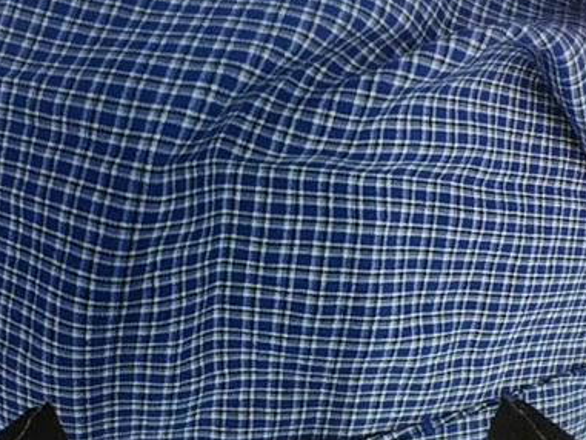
Prompt: Estimate, in the real 3D scene, the distance from the checked cloth at column 308, row 146 to the point at column 14, row 243.
Options: 131 mm | 89 mm
Response: 89 mm

Prompt: Estimate, in the real 3D scene, the distance from the point at column 572, row 386 to the point at column 480, row 363.
Options: 55 mm | 83 mm | 125 mm
Response: 55 mm

Prompt: Estimate, in the real 3D scene, the distance from the point at column 100, row 10 to the point at column 237, row 97.
Options: 46 mm | 174 mm | 90 mm | 24 mm
Response: 46 mm

